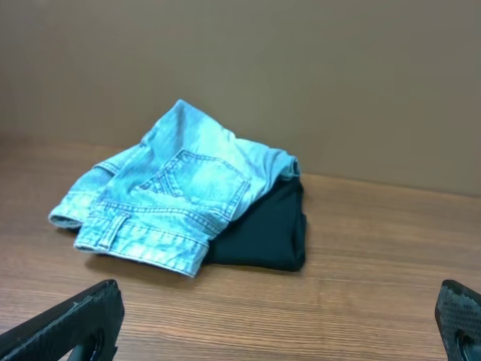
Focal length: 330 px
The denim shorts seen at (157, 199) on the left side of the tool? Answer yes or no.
yes
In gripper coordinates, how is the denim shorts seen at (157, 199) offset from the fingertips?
15.2 cm to the left, 12.3 cm down, 27.7 cm forward
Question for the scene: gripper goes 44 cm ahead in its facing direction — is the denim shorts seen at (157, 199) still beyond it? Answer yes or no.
no
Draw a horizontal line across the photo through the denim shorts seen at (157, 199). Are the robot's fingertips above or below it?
below
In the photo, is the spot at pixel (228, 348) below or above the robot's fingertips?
below
